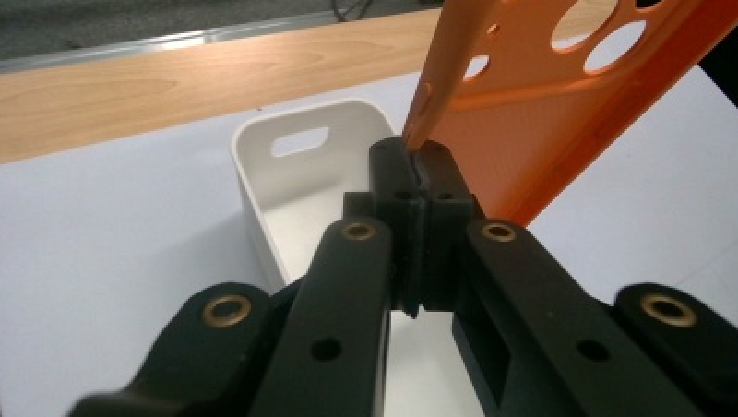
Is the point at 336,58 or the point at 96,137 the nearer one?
point at 96,137
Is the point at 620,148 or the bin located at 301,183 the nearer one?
bin located at 301,183
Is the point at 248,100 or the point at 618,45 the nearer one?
point at 248,100
